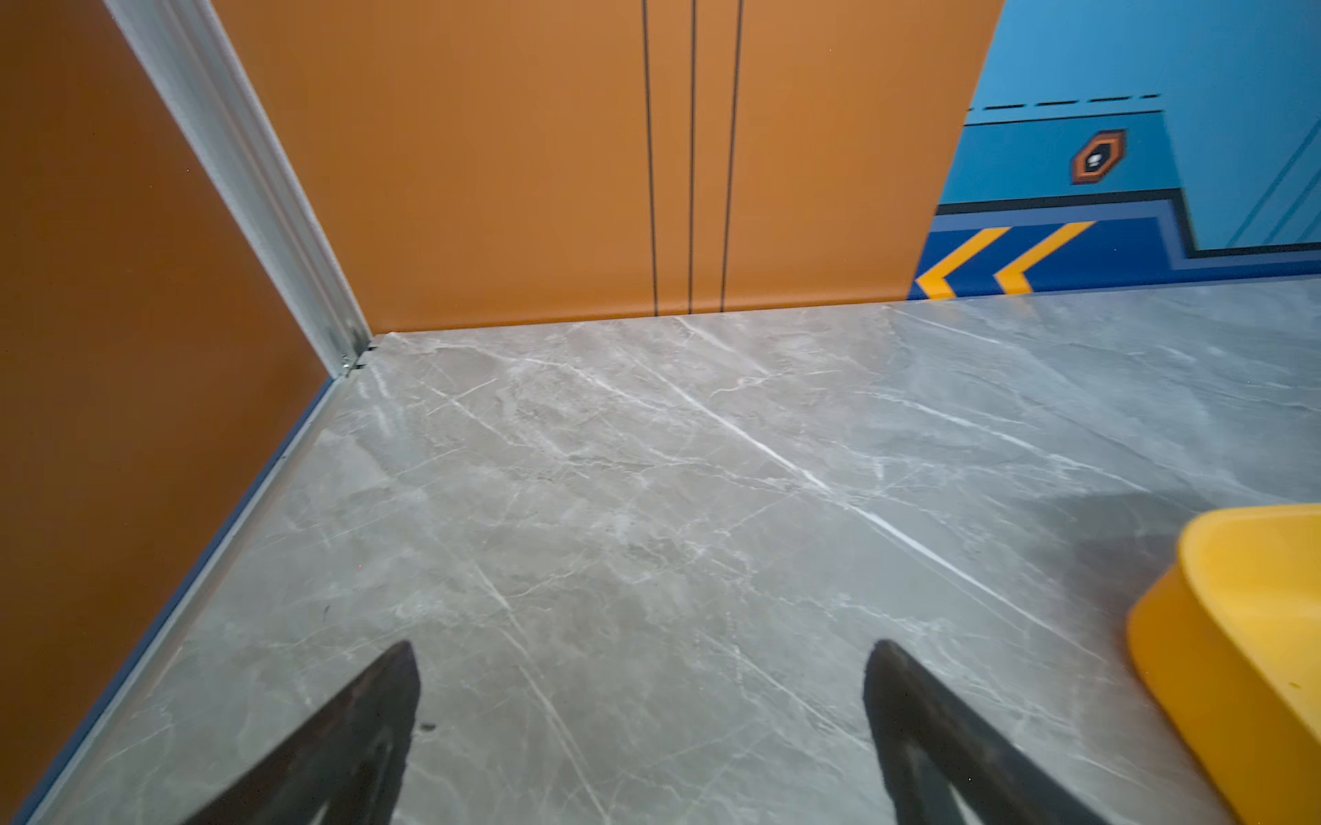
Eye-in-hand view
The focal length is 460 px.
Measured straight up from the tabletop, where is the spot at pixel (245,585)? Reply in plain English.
It's 0.000 m up.
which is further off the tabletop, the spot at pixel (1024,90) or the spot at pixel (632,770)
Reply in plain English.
It's the spot at pixel (1024,90).
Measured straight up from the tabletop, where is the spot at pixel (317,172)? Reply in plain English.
Its height is 0.150 m.
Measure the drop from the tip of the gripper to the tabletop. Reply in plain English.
I'd estimate 0.156 m.
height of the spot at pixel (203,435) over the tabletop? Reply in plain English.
Its height is 0.037 m.
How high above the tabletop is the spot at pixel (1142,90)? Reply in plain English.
Its height is 0.167 m.
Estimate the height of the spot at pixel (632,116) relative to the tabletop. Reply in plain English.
It's 0.175 m up.
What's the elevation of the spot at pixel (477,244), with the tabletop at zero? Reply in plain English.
It's 0.080 m up.
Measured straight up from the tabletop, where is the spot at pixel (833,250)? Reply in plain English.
It's 0.050 m up.
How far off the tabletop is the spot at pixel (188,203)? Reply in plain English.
Its height is 0.159 m.
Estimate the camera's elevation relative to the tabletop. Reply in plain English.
It's 0.256 m up.
